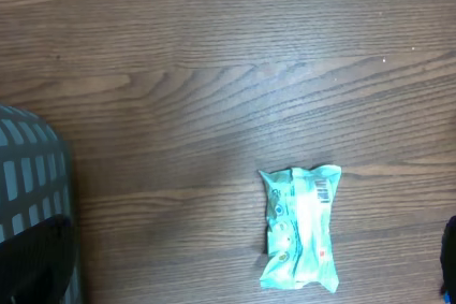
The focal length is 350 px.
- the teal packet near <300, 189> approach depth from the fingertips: 21cm
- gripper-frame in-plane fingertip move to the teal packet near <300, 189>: right 5cm, down 15cm
